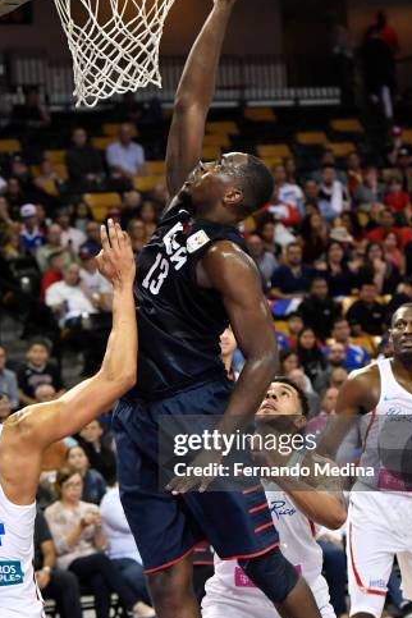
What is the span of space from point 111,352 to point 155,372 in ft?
1.07

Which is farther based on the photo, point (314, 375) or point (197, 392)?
point (314, 375)

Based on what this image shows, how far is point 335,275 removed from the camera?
1462 cm

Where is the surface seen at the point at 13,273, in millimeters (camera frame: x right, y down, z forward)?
(-1905, -354, 13663)

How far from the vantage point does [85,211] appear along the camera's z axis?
1517 cm

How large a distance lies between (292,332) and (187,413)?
331 inches

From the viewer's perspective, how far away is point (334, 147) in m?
19.4

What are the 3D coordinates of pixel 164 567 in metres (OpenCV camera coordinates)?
(-0.15, 0.90, 4.81)

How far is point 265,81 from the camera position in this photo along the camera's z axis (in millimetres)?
21872

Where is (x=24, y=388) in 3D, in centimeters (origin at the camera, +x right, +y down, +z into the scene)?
(-151, 66, 1152)

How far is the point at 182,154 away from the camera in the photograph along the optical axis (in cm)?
538

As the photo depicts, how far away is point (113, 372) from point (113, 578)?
517 centimetres

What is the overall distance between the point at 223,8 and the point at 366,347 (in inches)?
318

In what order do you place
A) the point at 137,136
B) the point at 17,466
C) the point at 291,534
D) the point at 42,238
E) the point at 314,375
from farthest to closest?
the point at 137,136, the point at 42,238, the point at 314,375, the point at 291,534, the point at 17,466

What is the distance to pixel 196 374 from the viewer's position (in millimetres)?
4850

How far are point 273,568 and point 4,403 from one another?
5624 mm

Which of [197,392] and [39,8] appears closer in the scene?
[197,392]

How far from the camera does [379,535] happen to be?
21.2ft

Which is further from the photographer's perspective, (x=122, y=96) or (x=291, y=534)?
(x=122, y=96)

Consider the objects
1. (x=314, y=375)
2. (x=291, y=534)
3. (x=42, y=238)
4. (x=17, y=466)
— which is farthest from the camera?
(x=42, y=238)

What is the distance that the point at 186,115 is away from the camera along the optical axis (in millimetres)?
5438

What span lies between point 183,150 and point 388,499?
2.13 m

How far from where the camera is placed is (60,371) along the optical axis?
40.4ft
